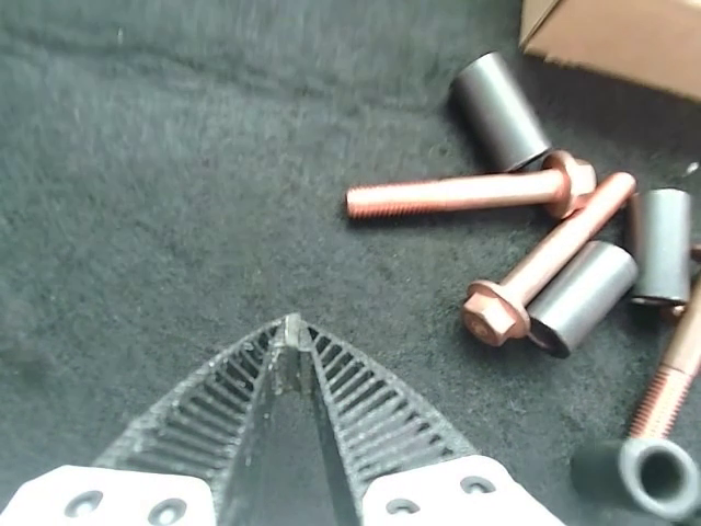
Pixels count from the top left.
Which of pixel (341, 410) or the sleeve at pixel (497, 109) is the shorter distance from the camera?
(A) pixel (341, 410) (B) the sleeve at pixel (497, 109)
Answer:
(A) pixel (341, 410)
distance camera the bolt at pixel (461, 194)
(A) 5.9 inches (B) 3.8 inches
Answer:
(A) 5.9 inches
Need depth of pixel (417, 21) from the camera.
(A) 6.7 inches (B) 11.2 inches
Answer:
(A) 6.7 inches
